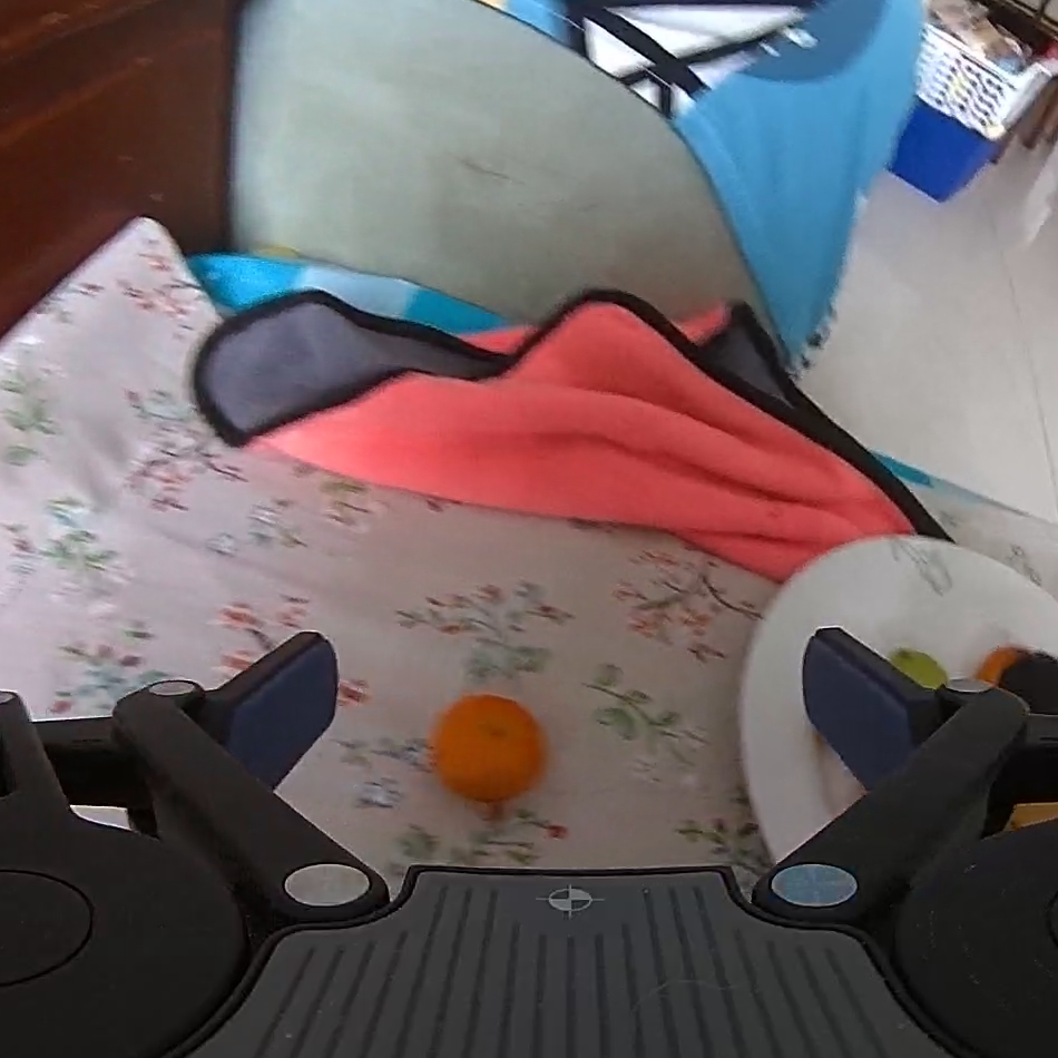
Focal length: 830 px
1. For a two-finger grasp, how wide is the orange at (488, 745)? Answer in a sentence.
It measures about 1.3 inches.
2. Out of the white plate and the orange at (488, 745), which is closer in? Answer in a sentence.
I'd say the orange.
